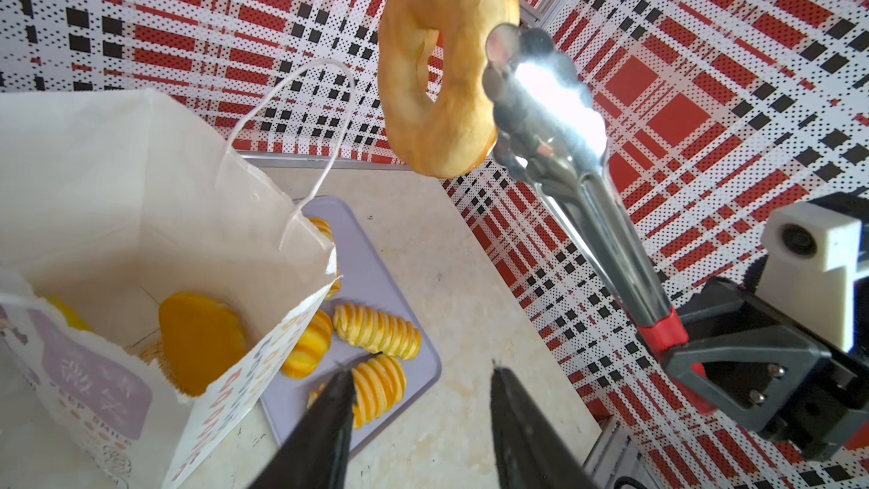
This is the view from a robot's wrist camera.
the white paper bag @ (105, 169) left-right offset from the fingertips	left: 26 cm
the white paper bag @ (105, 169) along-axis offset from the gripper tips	19 cm
